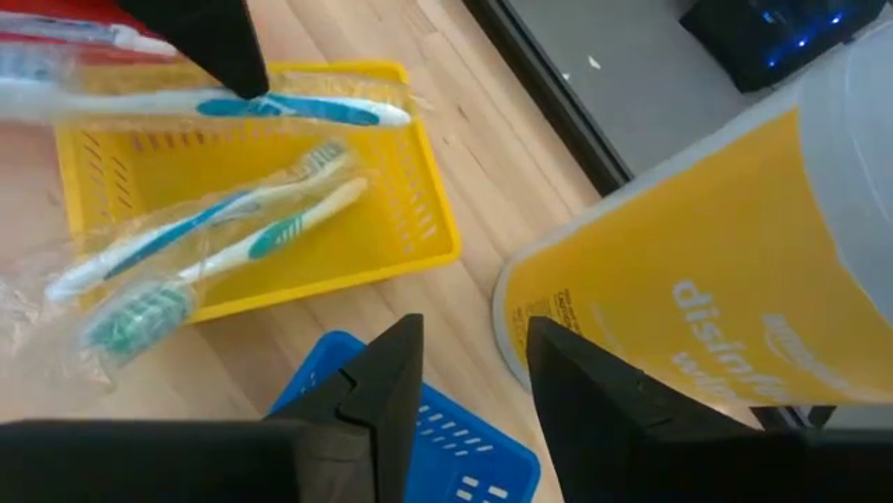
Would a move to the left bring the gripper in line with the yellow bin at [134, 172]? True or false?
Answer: True
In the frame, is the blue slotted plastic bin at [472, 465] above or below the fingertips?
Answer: Below
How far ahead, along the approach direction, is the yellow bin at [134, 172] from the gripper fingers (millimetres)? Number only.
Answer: 129
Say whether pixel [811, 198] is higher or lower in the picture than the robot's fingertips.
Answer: Higher
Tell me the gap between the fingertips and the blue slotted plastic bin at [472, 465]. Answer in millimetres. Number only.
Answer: 146
